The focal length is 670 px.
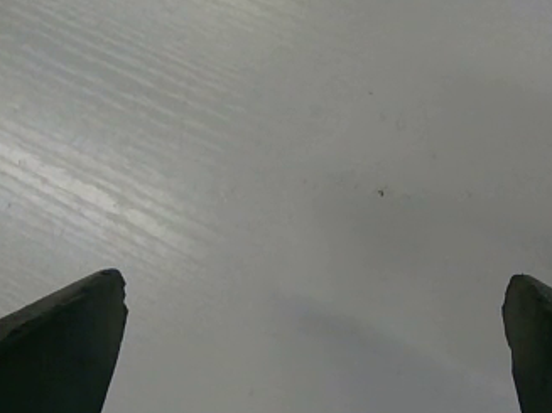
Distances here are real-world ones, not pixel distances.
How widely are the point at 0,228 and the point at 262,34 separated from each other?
0.12 meters

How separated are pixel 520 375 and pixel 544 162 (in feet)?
0.34

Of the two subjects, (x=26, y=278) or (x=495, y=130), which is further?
(x=26, y=278)

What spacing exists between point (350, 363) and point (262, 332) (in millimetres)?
33

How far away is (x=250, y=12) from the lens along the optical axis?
22.6 cm

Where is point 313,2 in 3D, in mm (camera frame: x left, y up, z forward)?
(-13, 68, 222)

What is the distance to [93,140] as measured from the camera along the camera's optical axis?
0.790ft

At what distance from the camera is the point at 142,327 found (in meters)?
0.25

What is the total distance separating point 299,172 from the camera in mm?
230

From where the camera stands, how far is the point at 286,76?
0.23m

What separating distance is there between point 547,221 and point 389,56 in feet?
0.25

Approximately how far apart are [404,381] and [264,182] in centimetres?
8.6

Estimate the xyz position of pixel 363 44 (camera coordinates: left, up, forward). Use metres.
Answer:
(-0.030, 0.054, 0.220)

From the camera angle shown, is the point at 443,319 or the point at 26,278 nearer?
the point at 443,319

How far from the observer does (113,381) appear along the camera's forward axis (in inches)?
9.89

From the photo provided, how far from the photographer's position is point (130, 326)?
24.7cm

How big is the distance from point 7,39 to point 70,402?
0.527ft

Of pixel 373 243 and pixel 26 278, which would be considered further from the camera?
pixel 26 278

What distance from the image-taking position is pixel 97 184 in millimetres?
243

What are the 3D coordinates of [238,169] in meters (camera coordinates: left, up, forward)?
(0.012, 0.013, 0.233)

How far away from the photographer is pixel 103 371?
14.1cm
